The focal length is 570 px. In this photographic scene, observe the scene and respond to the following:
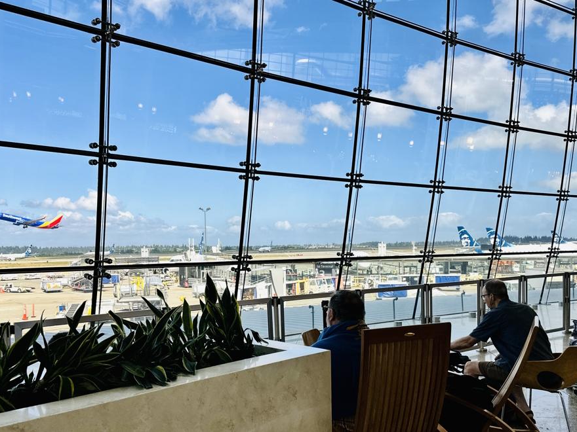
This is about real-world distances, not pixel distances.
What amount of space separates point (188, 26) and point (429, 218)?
421 centimetres

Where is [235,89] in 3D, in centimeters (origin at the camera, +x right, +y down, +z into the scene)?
(-55, -133, 597)

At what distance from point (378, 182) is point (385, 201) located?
34cm

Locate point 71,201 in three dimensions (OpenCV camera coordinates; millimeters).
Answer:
(-1895, -129, 4901)

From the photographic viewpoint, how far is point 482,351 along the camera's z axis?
625 centimetres

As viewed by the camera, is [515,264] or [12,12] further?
[515,264]

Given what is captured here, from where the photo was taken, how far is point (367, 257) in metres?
7.37

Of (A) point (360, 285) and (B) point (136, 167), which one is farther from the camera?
(A) point (360, 285)

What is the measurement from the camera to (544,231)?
960 cm

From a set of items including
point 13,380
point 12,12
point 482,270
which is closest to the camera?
point 13,380

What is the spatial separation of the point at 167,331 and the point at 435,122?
6.61m

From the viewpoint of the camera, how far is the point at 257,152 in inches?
239

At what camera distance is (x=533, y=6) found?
9.15 metres

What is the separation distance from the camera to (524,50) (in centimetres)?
899

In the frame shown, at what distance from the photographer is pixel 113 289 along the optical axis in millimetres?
5045

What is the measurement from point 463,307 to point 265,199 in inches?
101

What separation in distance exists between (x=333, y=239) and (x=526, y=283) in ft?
8.81

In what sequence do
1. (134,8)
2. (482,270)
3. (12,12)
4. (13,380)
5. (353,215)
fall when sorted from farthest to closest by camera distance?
(482,270)
(353,215)
(134,8)
(12,12)
(13,380)

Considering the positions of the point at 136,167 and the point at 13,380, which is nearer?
the point at 13,380

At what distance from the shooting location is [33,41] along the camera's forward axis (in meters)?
4.66

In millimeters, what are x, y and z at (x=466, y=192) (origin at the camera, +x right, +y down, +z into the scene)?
(2546, -343, 8375)

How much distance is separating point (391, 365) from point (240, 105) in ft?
14.0

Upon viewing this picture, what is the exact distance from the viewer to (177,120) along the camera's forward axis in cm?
569
